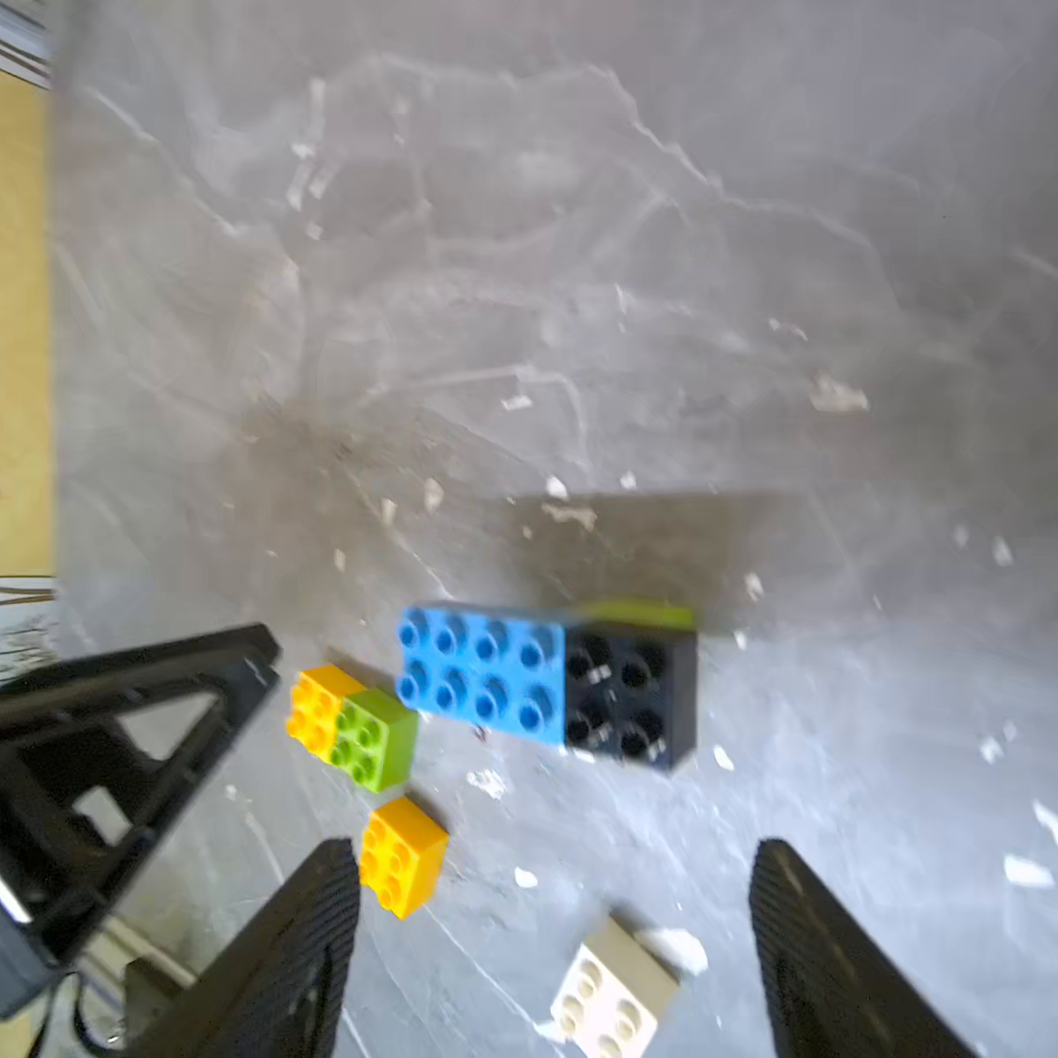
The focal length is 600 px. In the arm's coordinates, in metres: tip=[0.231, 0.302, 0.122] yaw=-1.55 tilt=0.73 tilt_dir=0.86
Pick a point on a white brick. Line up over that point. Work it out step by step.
White brick: pixel (611, 998)
Where the gripper would land: (697, 743)
Error right in the picture ≈ -0.039 m
Error up in the picture ≈ -0.095 m
Picture right, in the arm's axes = (cos(yaw), sin(yaw)) = (cos(-1.55), sin(-1.55)) = (0.021, -1.000)
Picture up, in the arm's axes = (-sin(yaw), cos(yaw)) = (1.000, 0.021)
Move = error right × picture right + error up × picture up = -0.039 × (0.021, -1.000) + (-0.095) × (1.000, 0.021) = (-0.096, 0.037) m
Target = tip + move = (0.231, 0.302) + (-0.096, 0.037) = (0.135, 0.339) m
Length of the move = √((-0.096)² + 0.037²) = 0.103 m
Lined up before moving (within 0.02 m)? 0.103 ≥ 0.02, so no
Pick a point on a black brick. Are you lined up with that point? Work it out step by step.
Black brick: pixel (630, 700)
Where the gripper would land: (697, 743)
Error right in the picture ≈ -0.013 m
Error up in the picture ≈ 0.010 m
Picture right, in the arm's axes = (cos(yaw), sin(yaw)) = (cos(-1.55), sin(-1.55)) = (0.021, -1.000)
Picture up, in the arm's axes = (-sin(yaw), cos(yaw)) = (1.000, 0.021)
Move = error right × picture right + error up × picture up = -0.013 × (0.021, -1.000) + 0.010 × (1.000, 0.021) = (0.010, 0.013) m
Target = tip + move = (0.231, 0.302) + (0.010, 0.013) = (0.241, 0.315) m
Length of the move = √(0.010² + 0.013²) = 0.016 m
Lined up (within 0.02 m)? 0.016 < 0.02, so yes
